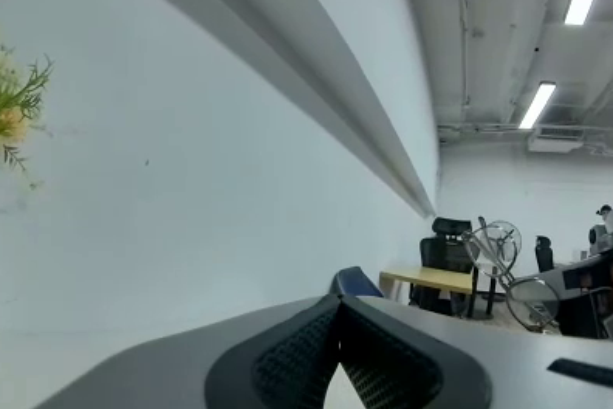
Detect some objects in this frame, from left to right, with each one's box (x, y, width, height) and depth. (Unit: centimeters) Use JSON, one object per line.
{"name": "blue chair", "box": [333, 266, 51, 31], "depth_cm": 103.6}
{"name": "wooden table", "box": [379, 266, 98, 50], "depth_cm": 158.3}
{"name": "black office chair", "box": [410, 217, 64, 97], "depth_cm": 194.1}
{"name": "black office chair", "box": [536, 235, 18, 38], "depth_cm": 255.2}

